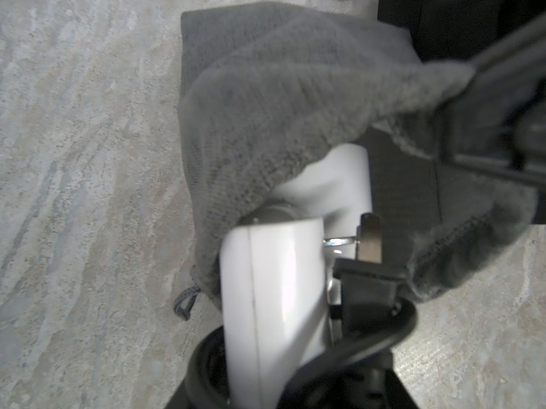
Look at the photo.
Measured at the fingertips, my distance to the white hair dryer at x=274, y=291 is 4 centimetres.
